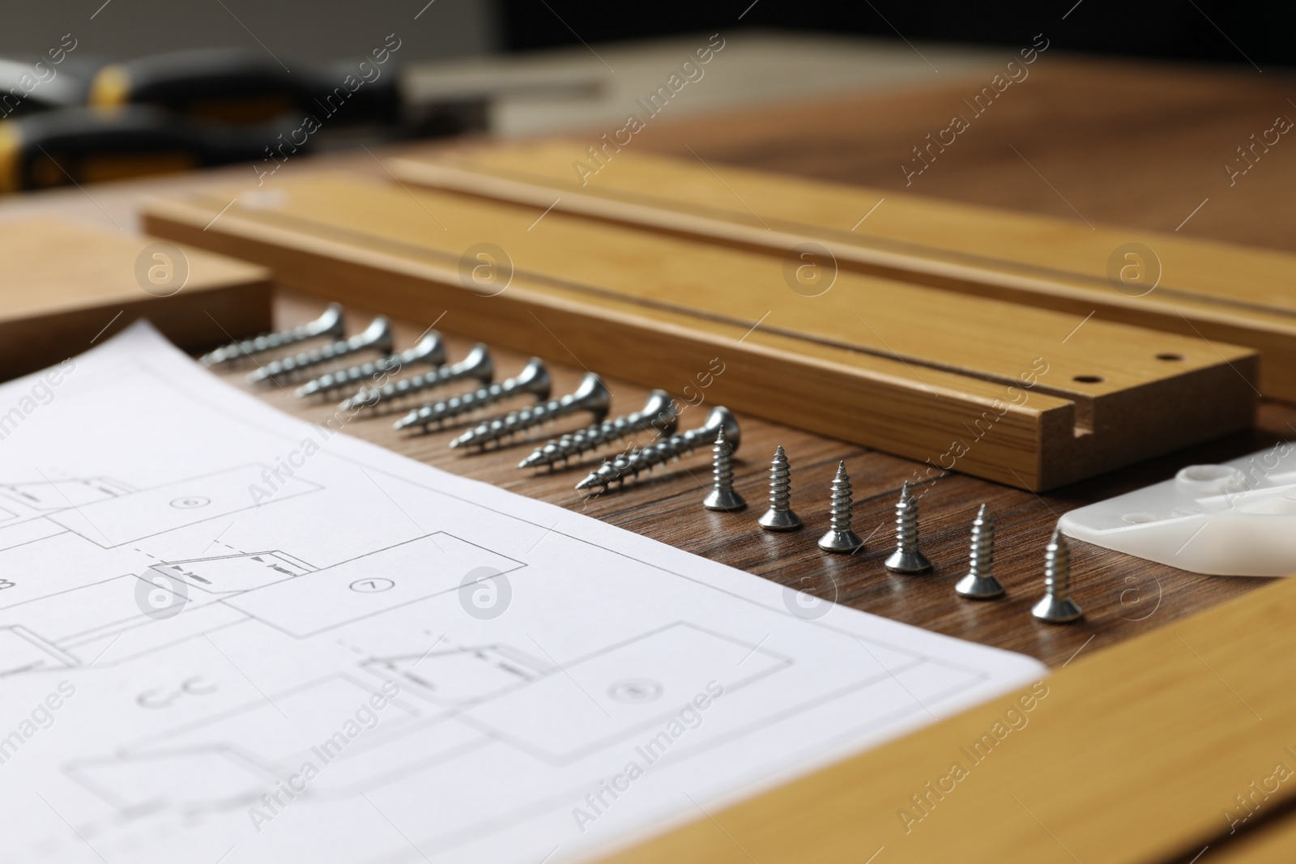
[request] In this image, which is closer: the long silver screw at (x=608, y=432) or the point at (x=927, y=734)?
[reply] The point at (x=927, y=734).
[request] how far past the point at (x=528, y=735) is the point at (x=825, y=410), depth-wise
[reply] 4.5 inches.
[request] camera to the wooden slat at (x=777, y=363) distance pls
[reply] 17.3 inches.
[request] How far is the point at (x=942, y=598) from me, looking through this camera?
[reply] 14.0 inches.
